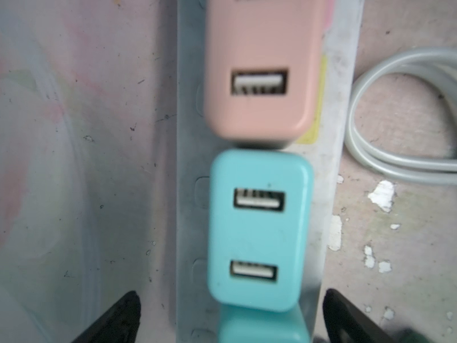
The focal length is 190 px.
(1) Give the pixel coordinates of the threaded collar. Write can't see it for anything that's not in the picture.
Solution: can't see it
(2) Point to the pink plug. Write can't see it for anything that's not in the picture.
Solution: (263, 74)
